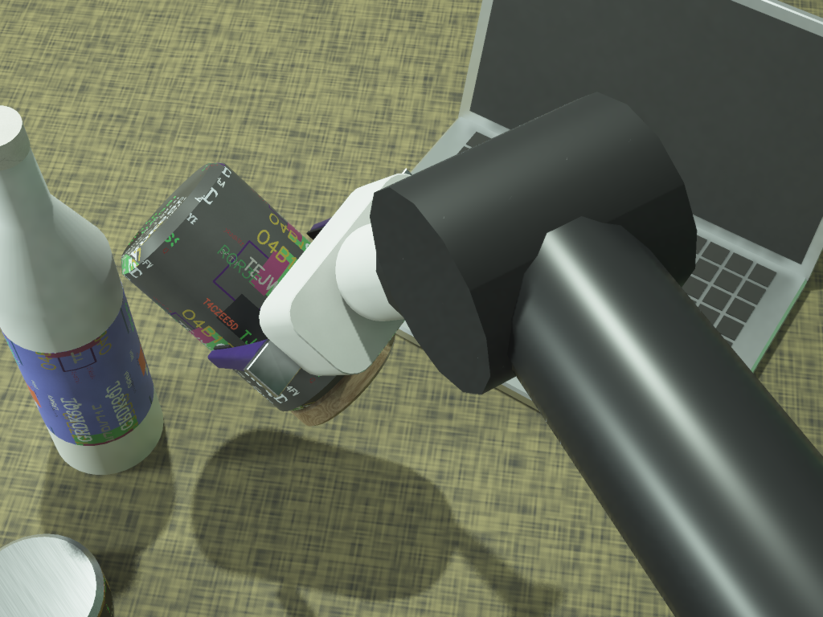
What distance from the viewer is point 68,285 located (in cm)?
72.3

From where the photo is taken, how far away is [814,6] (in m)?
1.148

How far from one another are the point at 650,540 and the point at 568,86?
654 mm

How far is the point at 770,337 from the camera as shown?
0.926 meters

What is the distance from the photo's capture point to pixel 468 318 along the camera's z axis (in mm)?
439

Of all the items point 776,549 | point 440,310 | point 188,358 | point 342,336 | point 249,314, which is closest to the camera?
point 776,549

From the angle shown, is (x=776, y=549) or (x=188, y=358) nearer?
(x=776, y=549)

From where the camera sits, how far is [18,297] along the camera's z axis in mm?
721

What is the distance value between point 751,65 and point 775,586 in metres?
0.620

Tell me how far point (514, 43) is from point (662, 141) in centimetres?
13.7

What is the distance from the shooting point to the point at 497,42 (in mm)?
1000

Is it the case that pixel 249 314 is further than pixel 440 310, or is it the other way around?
pixel 249 314

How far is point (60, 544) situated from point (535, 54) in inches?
19.67

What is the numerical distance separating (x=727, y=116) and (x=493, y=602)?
0.385m

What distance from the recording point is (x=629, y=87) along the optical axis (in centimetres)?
95.7

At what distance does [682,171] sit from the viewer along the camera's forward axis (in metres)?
0.968

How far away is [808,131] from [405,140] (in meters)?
0.324

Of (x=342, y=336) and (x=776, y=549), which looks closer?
(x=776, y=549)

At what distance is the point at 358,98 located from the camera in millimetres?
1085

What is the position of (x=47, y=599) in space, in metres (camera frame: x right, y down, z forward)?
(-0.223, 0.178, 0.788)

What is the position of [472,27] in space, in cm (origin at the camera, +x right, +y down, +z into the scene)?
(5.4, -24.8, 113.5)

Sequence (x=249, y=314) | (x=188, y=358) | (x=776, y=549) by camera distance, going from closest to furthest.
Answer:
(x=776, y=549) → (x=249, y=314) → (x=188, y=358)

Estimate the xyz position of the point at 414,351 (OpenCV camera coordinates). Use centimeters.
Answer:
(0.2, 3.1, 93.5)
